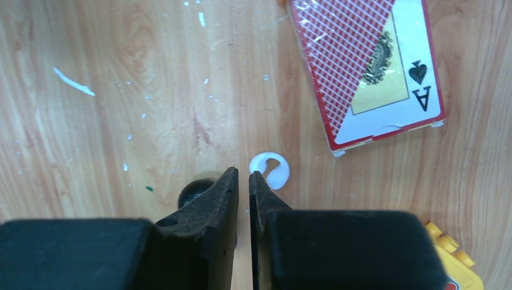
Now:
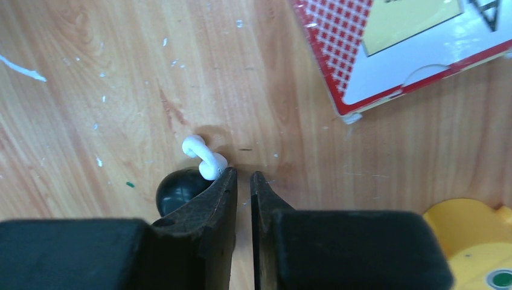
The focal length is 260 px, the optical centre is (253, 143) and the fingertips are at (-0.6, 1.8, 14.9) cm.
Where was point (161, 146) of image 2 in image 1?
[185, 159]
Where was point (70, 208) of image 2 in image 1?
[84, 206]
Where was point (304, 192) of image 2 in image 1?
[295, 204]
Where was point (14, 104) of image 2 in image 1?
[56, 110]
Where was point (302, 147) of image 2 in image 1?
[299, 170]
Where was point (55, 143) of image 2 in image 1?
[87, 147]
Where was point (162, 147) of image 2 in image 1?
[185, 160]
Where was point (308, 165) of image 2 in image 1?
[301, 183]
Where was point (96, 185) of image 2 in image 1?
[116, 187]
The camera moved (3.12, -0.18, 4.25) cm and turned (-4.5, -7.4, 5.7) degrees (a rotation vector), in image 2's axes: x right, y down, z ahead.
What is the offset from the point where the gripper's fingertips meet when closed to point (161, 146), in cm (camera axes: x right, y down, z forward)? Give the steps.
In image 1: (185, 159)
Lens distortion: small
With the camera's turn undone = (185, 159) rotated by (4.5, 7.4, -5.7) degrees = (221, 143)
Disparity in x = 221 - 161 = 60 px
Pixels from centre = 221 - 253 = -32 px
Depth = (focal length × move right - pixels from centre × move ahead) / disparity = (260 × 3.12 - (-32) × 4.25) / 60 = (811.2 - (-136)) / 60 = 947.2 / 60 = 15.8 cm
Right of the camera = (x - centre x) × depth / focal length = (161 - 253) × 15.8 / 260 = -5.6 cm
Down from the camera = (y - centre y) × depth / focal length = (146 - 143) × 15.8 / 260 = 0.2 cm
Offset = (right, down, depth) - fingertips = (-5.6, 0.2, 15.8) - (-0.6, 1.8, 14.9) = (-5.0, -1.6, 0.9) cm
Would the fingertips close on that exact spot? no
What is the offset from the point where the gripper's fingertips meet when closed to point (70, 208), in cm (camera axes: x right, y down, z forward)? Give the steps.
In image 1: (84, 206)
Lens distortion: small
With the camera's turn undone = (84, 206) rotated by (4.5, 7.4, -5.7) degrees = (136, 195)
Disparity in x = 136 - 70 = 66 px
Pixels from centre = 136 - 253 = -117 px
Depth = (focal length × move right - pixels from centre × move ahead) / disparity = (260 × 3.12 - (-117) × 4.25) / 66 = (811.2 - (-497.25)) / 66 = 1308.45 / 66 = 19.8 cm
Right of the camera ≈ -14.1 cm
Down from the camera ≈ 5.0 cm
Offset = (right, down, depth) - fingertips = (-14.1, 5.0, 19.8) - (-0.6, 1.8, 14.9) = (-13.5, 3.2, 4.9) cm
Would the fingertips close on that exact spot? no
